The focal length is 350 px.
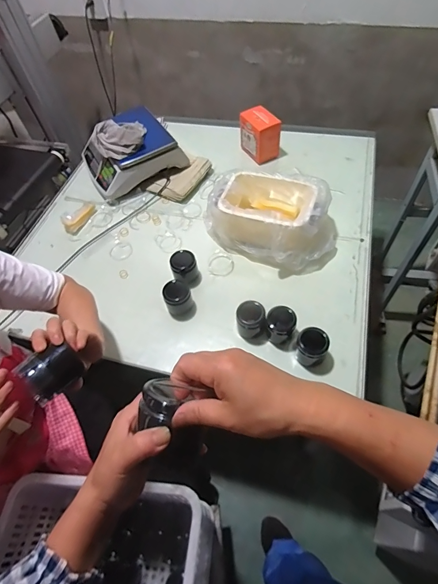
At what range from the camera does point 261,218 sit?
2.796ft

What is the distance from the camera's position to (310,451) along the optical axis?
120.0 cm

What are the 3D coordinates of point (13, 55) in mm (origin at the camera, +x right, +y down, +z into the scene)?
(-714, -821, 1184)

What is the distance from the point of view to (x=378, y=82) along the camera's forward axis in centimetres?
147.3

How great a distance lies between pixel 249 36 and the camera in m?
1.447

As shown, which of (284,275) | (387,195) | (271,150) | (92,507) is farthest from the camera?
(387,195)

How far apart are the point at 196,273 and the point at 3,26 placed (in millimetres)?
1074

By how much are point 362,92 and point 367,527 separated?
1.674 metres

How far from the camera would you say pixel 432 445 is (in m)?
0.250

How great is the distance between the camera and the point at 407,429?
0.852 ft

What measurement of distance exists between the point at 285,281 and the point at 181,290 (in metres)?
0.276

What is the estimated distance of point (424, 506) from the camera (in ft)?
0.824

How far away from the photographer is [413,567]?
1003mm

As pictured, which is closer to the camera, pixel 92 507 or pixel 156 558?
pixel 92 507

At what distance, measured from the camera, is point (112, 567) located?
912mm

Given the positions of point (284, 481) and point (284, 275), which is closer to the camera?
point (284, 275)

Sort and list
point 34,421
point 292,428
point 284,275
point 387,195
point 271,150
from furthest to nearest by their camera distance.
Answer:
point 387,195 → point 271,150 → point 284,275 → point 34,421 → point 292,428

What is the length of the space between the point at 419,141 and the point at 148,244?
1.299 m

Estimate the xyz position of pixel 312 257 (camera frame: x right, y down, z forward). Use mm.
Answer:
(235, -88, 878)

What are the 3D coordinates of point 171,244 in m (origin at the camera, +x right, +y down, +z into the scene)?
(-0.139, -0.138, 1.004)

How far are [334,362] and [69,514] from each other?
604 mm

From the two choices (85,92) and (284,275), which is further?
(85,92)

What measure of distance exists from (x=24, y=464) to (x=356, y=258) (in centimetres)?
93.9
